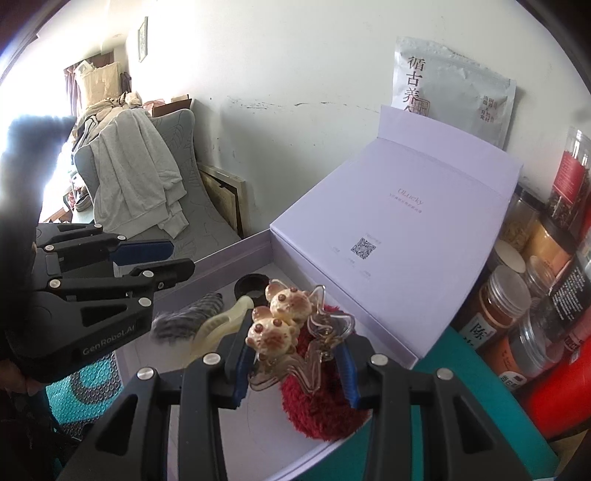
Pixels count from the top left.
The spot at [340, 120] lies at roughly 39.2cm from the camera.
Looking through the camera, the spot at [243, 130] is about 62.2cm away.
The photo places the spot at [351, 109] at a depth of 36.2cm.
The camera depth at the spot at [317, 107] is 41.2cm.
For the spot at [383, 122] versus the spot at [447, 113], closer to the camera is the spot at [447, 113].
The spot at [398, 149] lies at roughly 28.4cm from the camera.
